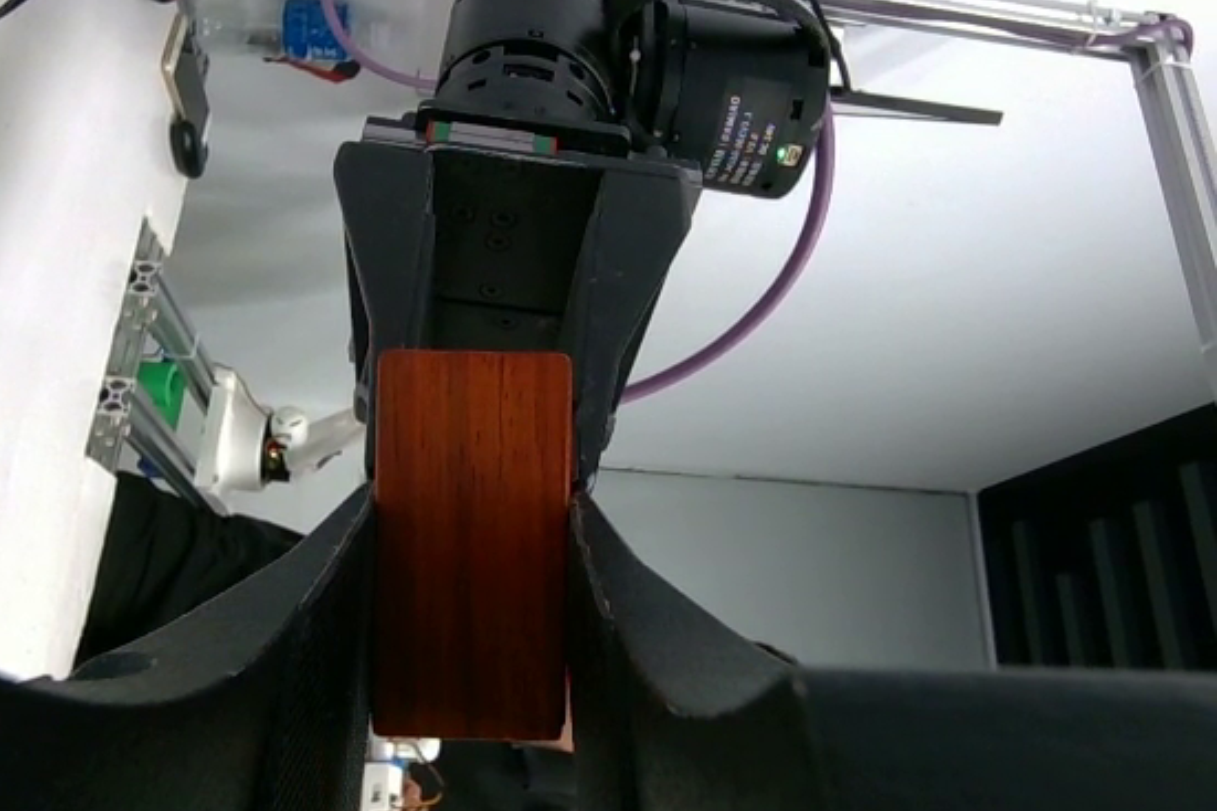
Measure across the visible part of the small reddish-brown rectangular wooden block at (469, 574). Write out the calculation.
True size ≈ 5.6 cm
Endpoints: (465, 736), (475, 354)
Size in pixels = √((475 − 465)² + (736 − 354)²) = 382 px
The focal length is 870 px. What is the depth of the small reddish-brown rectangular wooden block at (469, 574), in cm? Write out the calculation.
Distance from the camera = focal length × true size ÷ size in pixels = 870 × 5.6 ÷ 382 = 12.8 cm
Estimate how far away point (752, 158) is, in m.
0.272
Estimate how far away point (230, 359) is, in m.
1.879
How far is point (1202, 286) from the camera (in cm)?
73.3
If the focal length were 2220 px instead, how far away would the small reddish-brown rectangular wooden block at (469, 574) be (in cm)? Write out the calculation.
Distance from the camera = focal length × true size ÷ size in pixels = 2220 × 5.6 ÷ 382 = 32.5 cm
